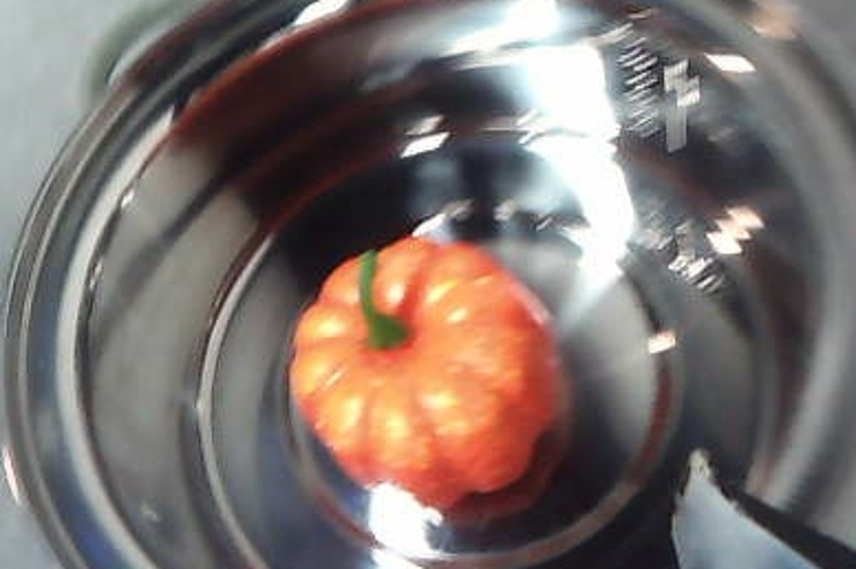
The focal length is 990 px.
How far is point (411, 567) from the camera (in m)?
0.32
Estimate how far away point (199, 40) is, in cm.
30.9
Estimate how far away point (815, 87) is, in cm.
24.4
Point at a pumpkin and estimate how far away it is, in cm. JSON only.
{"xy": [426, 367], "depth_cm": 27.3}
